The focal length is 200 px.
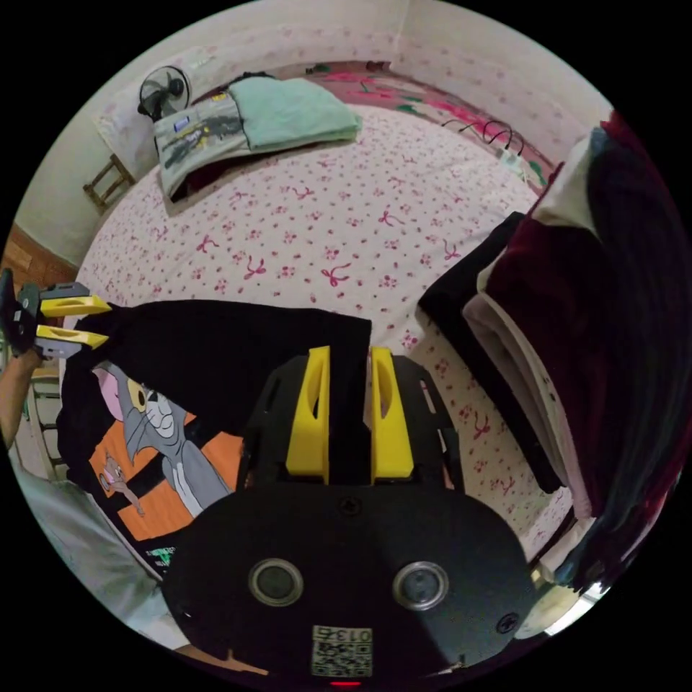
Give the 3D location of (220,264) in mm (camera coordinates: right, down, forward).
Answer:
(-143, -97, 189)

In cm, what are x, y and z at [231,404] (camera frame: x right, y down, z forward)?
(-11.0, 5.1, 16.9)

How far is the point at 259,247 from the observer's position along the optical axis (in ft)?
0.642

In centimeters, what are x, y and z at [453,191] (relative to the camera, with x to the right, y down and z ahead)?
(16.7, -25.0, 23.3)

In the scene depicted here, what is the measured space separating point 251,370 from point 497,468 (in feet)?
1.002

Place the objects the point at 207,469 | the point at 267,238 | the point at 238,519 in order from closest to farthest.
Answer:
1. the point at 238,519
2. the point at 207,469
3. the point at 267,238

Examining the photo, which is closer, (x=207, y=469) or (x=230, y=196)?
(x=207, y=469)

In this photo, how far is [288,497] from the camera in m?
0.045

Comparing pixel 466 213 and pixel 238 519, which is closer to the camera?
pixel 238 519

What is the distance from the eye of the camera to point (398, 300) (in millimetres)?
196

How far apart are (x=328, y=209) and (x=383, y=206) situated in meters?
0.071

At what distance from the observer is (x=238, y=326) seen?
0.178m

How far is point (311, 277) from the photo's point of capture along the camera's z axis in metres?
0.193

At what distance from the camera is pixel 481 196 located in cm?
23.8

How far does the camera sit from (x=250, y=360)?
6.88 inches

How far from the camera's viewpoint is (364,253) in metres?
0.202

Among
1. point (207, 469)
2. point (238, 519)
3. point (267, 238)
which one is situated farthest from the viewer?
point (267, 238)

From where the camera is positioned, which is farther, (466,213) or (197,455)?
(466,213)

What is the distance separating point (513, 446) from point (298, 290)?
320 millimetres

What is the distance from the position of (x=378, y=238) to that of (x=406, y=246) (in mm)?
34

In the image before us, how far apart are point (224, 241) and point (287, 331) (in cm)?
14.9

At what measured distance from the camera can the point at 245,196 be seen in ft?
0.694

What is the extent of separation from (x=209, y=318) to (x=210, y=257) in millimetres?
80
